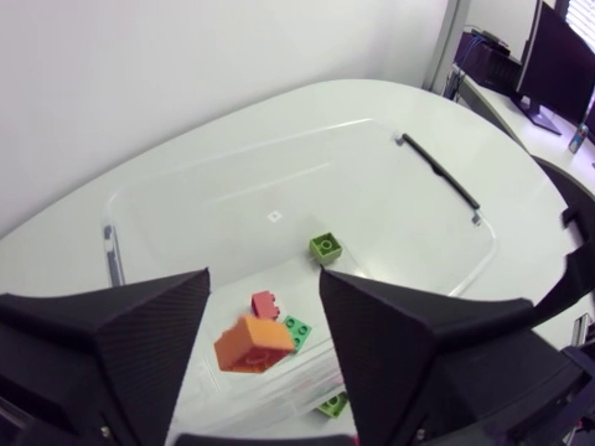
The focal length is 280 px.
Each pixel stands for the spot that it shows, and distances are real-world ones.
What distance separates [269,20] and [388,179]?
0.432 m

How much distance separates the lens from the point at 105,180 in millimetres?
406

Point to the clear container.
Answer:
(213, 197)

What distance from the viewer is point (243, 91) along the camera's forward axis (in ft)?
1.820

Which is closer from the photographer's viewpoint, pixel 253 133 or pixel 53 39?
pixel 53 39

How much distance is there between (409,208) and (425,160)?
2.40 inches

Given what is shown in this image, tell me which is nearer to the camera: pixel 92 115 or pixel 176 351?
pixel 176 351

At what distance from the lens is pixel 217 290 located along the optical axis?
1.075 ft

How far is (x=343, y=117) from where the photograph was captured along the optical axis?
0.601m

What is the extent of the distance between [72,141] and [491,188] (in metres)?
0.836

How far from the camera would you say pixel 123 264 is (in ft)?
0.547

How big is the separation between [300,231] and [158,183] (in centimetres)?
18.6

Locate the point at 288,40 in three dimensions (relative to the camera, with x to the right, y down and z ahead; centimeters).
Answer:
(-1.0, -41.1, 53.9)

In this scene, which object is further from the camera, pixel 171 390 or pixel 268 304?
pixel 268 304

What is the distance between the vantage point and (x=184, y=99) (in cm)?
46.2

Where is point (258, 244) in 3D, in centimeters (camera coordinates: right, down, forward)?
(-4.4, 2.5, 31.3)

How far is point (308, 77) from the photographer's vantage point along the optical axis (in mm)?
674

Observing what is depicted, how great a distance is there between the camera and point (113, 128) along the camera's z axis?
38.6 cm
